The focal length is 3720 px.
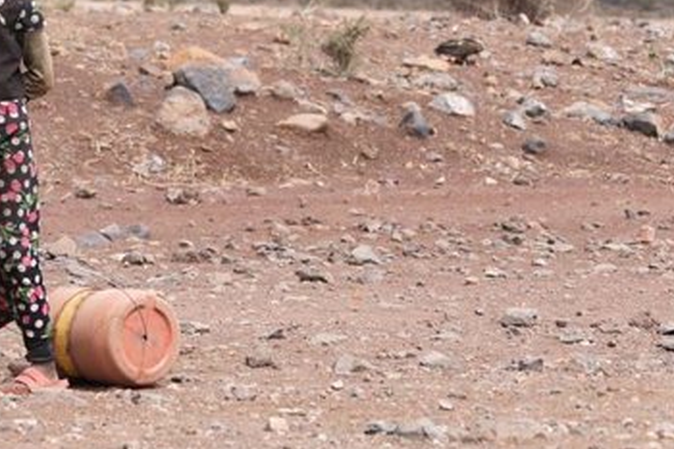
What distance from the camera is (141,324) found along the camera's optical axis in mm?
12508

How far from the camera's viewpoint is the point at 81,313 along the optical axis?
12.5 m

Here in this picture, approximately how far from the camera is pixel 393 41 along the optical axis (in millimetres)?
33695

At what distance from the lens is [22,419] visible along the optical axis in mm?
11213

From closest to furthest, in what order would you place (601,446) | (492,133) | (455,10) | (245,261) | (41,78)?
(601,446), (41,78), (245,261), (492,133), (455,10)

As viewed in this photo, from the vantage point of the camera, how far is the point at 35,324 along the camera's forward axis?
12319mm

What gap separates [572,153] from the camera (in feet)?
91.8

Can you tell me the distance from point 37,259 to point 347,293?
556cm

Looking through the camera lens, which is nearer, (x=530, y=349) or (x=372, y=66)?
(x=530, y=349)

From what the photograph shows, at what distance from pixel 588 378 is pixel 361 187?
12.3 m

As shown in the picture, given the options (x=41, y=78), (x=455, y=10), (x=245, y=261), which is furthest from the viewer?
(x=455, y=10)

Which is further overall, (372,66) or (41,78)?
(372,66)

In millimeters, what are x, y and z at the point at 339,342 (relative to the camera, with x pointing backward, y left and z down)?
(-14576, -11, 459)

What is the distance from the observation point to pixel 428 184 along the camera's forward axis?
84.4 ft

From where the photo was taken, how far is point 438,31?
3558cm

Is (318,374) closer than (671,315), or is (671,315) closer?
(318,374)

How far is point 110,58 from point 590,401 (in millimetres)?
17828

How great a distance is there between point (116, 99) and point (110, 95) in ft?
0.36

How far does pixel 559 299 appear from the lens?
17.7 meters

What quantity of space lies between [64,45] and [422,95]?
2930 mm

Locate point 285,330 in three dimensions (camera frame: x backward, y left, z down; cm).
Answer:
(-1506, 21, 43)

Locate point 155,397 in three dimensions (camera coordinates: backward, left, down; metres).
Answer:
(-12.10, 0.59, 0.56)

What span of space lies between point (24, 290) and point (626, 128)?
57.4 ft
